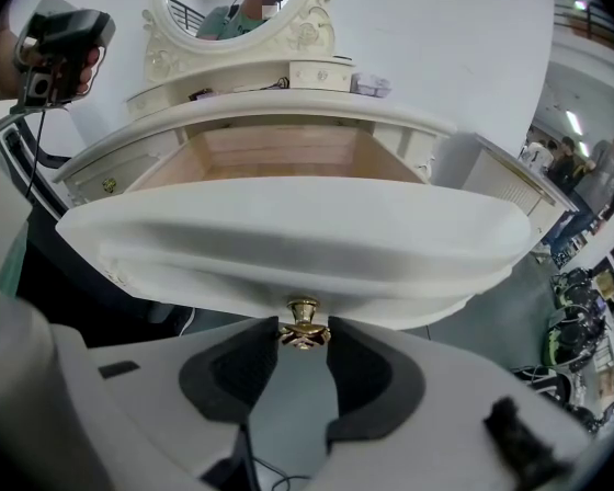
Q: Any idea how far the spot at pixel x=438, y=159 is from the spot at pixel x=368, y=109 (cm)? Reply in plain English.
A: ~81.3 centimeters
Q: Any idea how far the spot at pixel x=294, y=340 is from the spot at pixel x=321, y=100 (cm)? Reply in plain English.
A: ~26.3 centimeters
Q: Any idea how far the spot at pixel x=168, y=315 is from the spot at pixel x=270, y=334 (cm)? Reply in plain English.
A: ~86.5 centimeters
